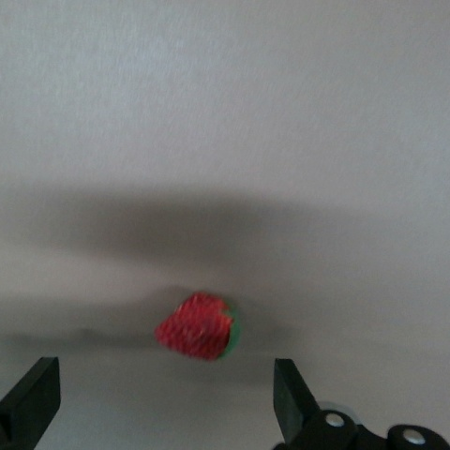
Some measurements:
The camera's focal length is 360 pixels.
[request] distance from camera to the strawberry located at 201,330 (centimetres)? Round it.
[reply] 17
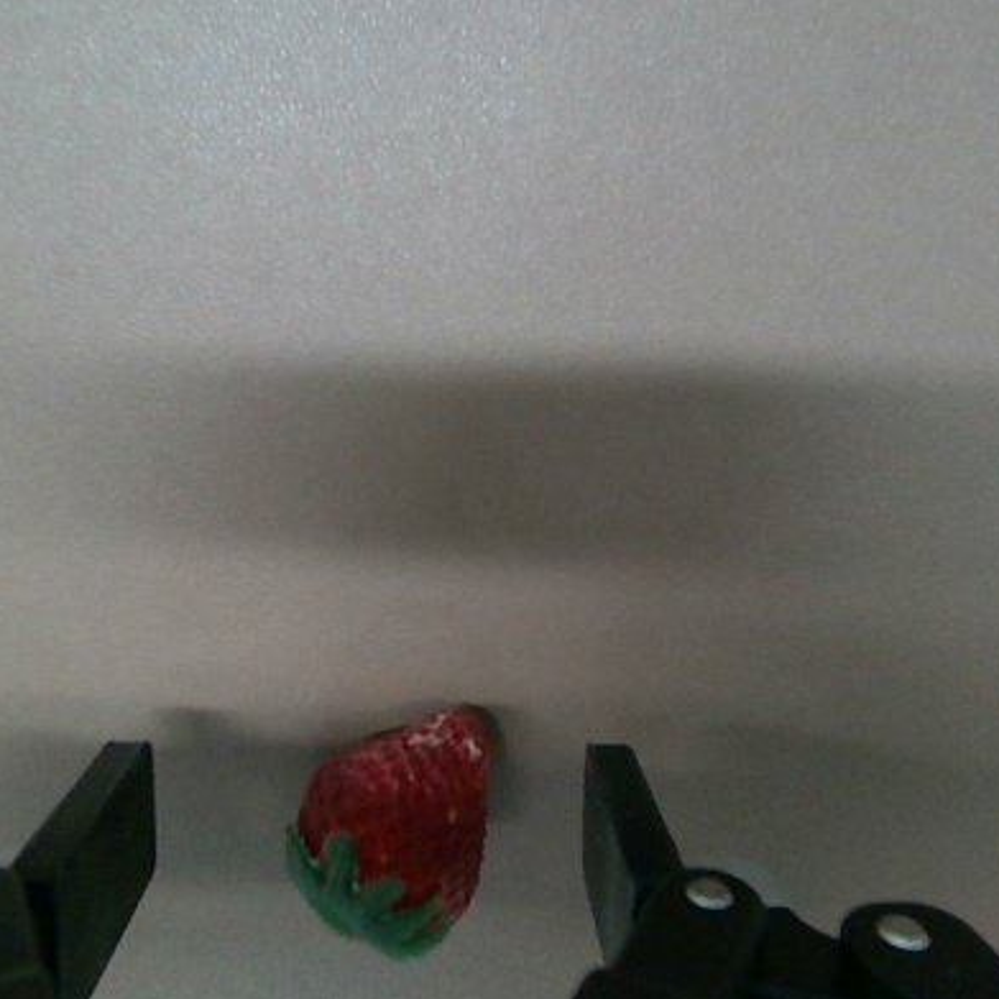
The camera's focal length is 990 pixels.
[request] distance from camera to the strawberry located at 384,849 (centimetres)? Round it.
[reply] 14
